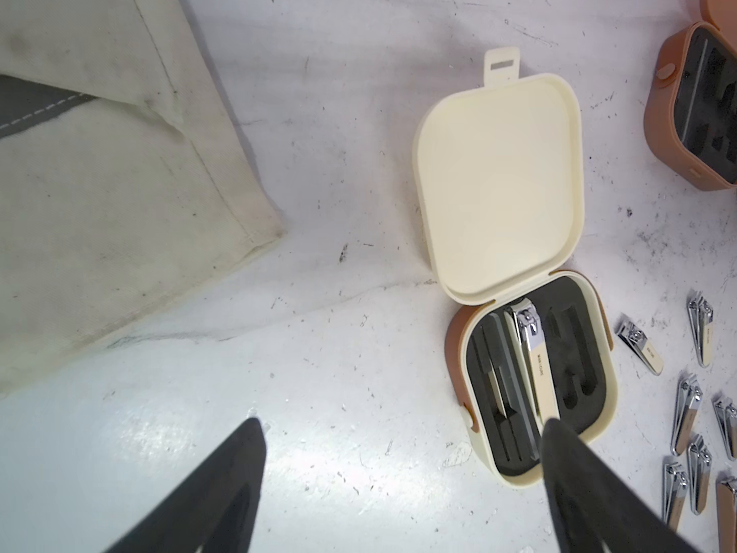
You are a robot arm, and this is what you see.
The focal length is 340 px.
**If the picture stays fixed, which way must the frame move to put the loose clippers in the centre, right or left?
a. left
b. right**
b.

**Select true or false: in the wrist camera view, the gripper is to the left of the loose clippers.
a. true
b. false**
a.

